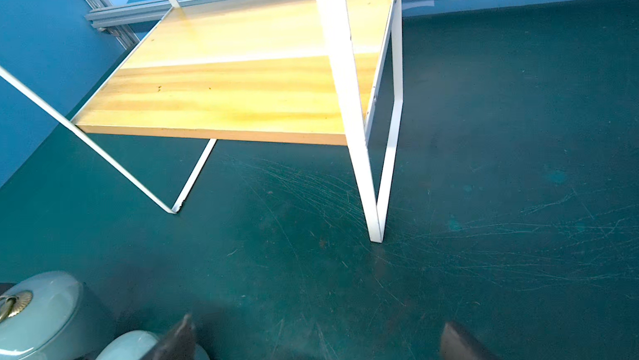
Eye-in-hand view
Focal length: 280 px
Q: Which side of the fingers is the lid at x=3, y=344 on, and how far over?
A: left: 247 millimetres
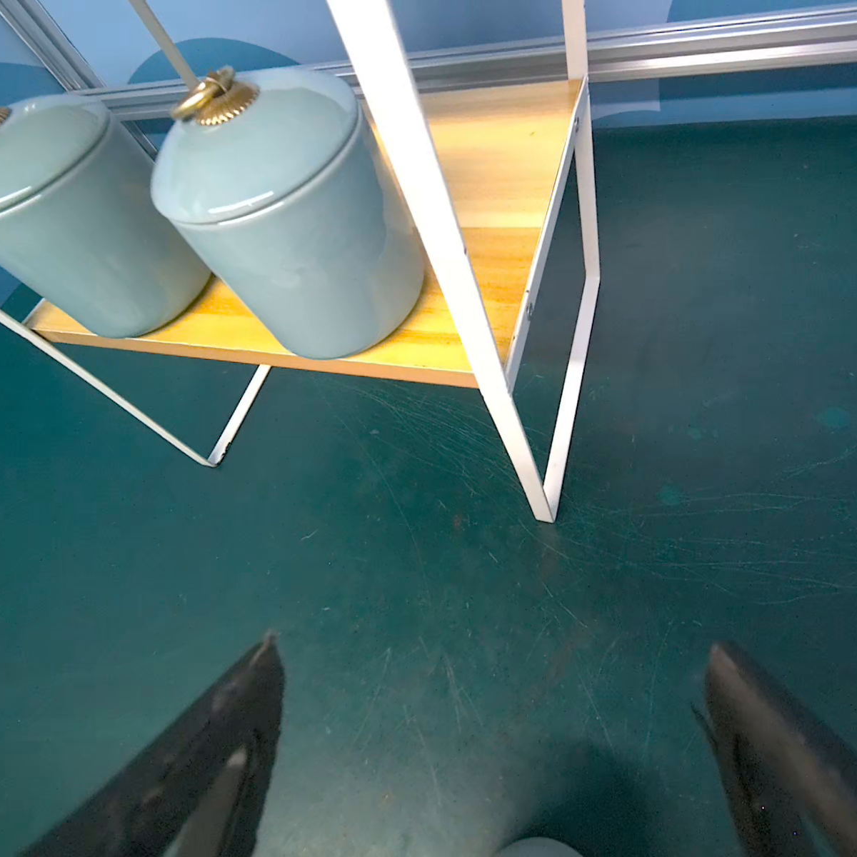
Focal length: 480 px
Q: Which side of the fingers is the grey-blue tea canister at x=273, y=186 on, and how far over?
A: left: 69 millimetres
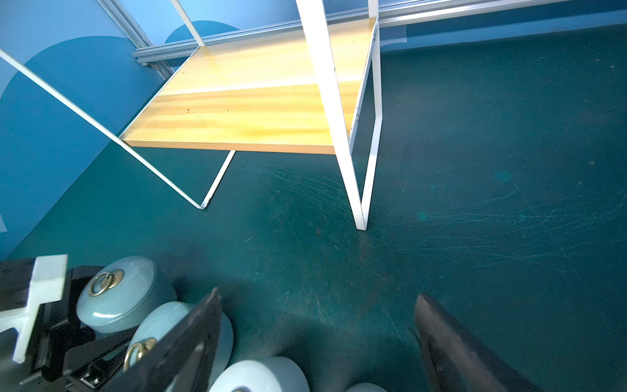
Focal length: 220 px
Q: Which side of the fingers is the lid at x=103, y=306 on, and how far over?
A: left: 231 millimetres
